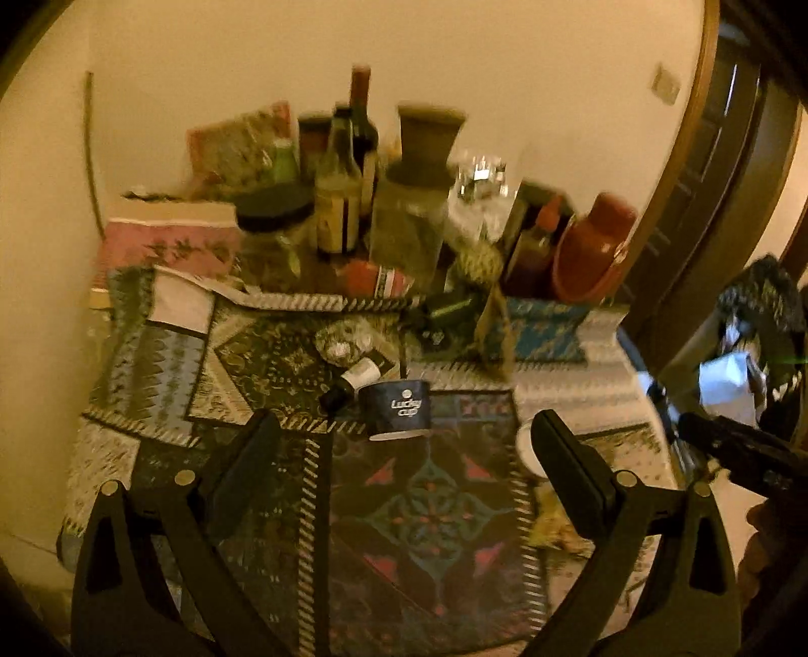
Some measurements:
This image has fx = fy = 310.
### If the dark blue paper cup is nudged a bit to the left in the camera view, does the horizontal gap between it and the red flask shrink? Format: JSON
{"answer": "no"}

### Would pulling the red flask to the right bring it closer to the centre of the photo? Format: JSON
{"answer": "no"}

